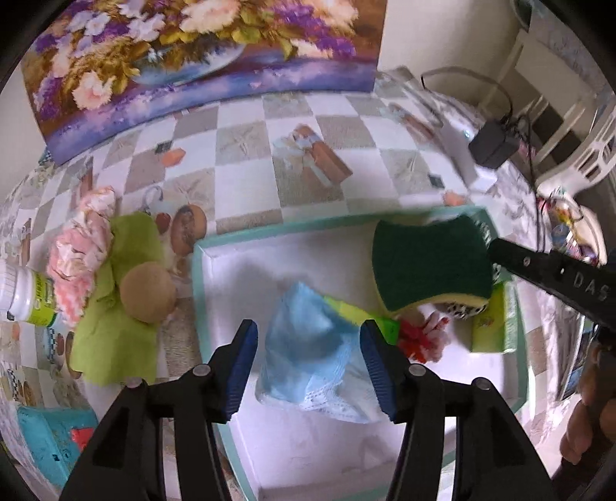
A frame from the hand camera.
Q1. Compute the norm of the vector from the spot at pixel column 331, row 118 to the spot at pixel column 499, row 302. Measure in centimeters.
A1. about 28 centimeters

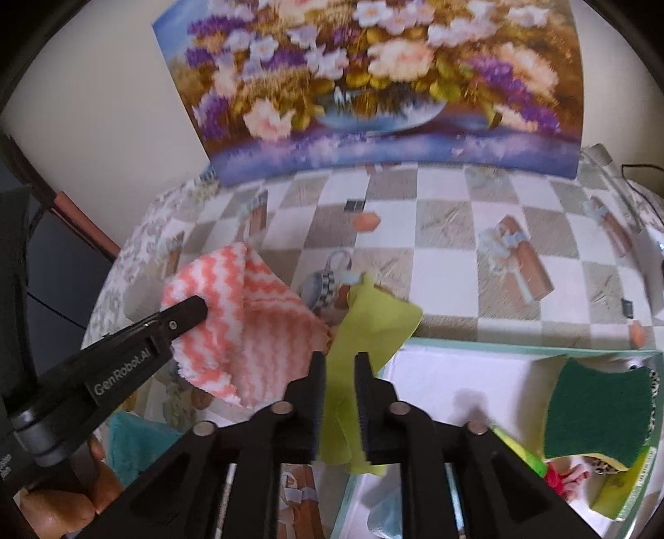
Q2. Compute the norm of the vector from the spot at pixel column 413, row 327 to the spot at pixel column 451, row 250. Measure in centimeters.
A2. about 9 centimeters

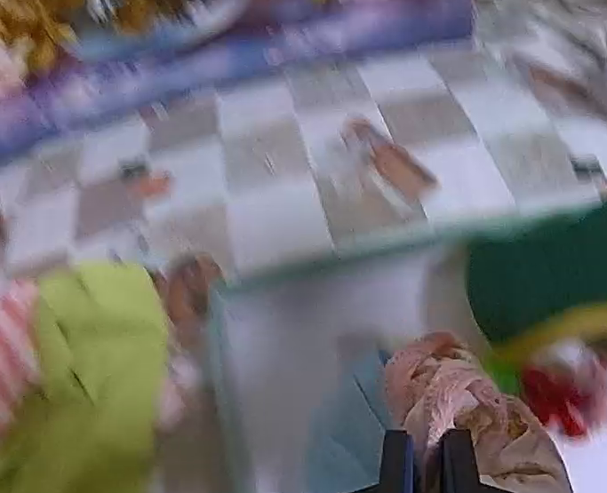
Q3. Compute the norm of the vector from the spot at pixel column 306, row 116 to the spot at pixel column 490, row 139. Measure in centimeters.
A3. about 14 centimeters

